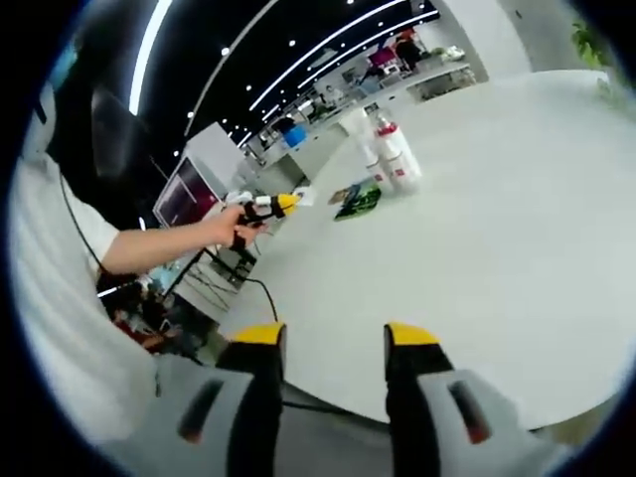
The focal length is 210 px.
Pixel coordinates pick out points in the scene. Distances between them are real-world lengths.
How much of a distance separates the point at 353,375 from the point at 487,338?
15.1cm

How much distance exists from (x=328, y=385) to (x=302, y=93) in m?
6.09

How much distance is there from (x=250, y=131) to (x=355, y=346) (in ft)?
18.91

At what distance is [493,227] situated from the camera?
213 mm

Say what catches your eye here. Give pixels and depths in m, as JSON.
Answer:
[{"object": "green packet", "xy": [358, 203], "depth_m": 0.473}]

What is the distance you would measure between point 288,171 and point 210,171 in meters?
1.85

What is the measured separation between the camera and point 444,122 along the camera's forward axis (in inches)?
20.55

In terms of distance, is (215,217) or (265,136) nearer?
(215,217)

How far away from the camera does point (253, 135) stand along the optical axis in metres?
4.80

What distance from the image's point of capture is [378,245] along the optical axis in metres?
0.34

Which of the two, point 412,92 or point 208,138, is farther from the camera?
point 208,138

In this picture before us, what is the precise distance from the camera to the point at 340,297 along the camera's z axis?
0.998ft

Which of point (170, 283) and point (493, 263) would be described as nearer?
point (493, 263)

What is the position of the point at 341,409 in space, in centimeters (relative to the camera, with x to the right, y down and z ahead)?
(0.9, 19.7, 16.8)

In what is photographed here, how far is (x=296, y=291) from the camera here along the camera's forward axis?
0.38 meters

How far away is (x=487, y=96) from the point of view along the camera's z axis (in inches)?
18.84

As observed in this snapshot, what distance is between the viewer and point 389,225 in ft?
1.17

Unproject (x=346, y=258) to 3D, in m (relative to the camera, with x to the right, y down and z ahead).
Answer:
(0.023, 0.046, 0.362)
